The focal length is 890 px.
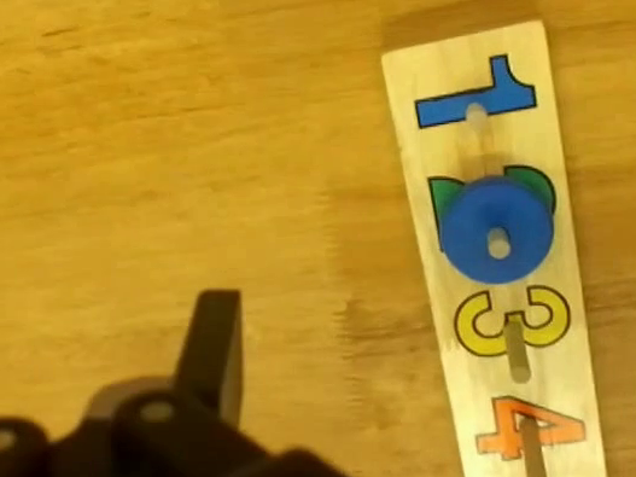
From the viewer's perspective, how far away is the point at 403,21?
29.3 centimetres

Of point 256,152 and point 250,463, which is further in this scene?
point 256,152

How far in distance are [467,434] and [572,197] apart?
0.10m

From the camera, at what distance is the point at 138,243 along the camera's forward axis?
1.098 feet

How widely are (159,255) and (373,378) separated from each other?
0.10m

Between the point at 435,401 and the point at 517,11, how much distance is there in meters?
0.15

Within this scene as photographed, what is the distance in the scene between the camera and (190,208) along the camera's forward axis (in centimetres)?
32.7

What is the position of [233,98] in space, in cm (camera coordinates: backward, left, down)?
(-30.9, 3.0, -4.9)

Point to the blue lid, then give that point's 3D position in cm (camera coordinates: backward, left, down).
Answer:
[470, 231], at (-29.9, -5.1, -0.2)

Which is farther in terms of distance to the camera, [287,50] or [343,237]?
[343,237]

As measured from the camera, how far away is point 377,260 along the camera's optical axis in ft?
1.07

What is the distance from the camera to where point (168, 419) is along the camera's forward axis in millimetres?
112

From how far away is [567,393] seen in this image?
0.33 m

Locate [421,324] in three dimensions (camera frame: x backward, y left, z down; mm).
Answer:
(-334, -39, 32)

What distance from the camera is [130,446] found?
0.11 meters

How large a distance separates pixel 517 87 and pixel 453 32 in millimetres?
28

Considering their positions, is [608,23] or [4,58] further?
[4,58]

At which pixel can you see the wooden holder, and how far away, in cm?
(424, 73), 29.2 cm

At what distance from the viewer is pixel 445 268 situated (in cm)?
31.8
